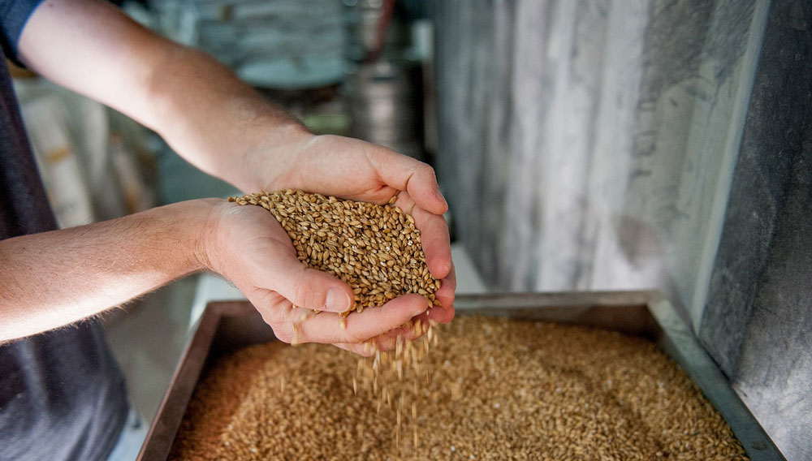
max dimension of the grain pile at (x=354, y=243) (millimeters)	170
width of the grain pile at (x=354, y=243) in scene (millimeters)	95
